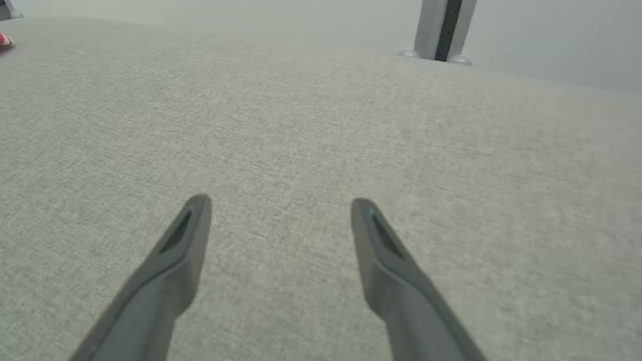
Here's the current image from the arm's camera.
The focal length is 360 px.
How far do you reckon the surface at (x=316, y=278) is from the surface at (x=274, y=0)? I need it in inches. Answer in JSON. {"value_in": 22.7}
Ranking the surface at (x=274, y=0) and the surface at (x=75, y=284) by distance from the camera, which comes out farther? Answer in JSON. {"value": "surface at (x=274, y=0)"}
In the actual world, the surface at (x=75, y=284) is how far from the surface at (x=576, y=224)? I need it in inches. Answer in JSON. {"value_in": 8.1}
How far is the surface at (x=392, y=262) from me, looking through this camera? I need it in inches. Answer in JSON. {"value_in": 3.3}
For this image, determine the depth of the surface at (x=576, y=224). I need it in inches. Answer in JSON. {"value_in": 6.2}
I'd like to know the distance between the surface at (x=58, y=254) and the surface at (x=493, y=118). I need it in inches. Answer in JSON. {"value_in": 9.3}
